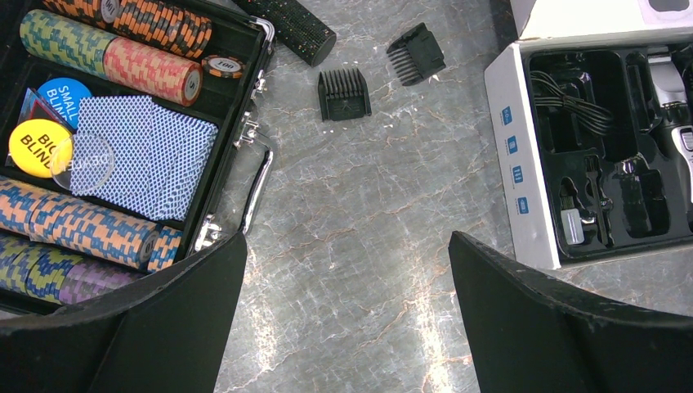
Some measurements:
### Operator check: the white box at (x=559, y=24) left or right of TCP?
right

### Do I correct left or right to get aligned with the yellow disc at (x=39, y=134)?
left

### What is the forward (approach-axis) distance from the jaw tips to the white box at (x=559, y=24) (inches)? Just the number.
9.6

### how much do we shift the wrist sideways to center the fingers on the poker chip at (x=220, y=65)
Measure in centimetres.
11.6 to the left

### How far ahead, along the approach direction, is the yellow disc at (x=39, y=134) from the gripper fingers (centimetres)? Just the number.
15.2

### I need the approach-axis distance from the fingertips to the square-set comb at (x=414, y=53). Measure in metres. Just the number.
0.262

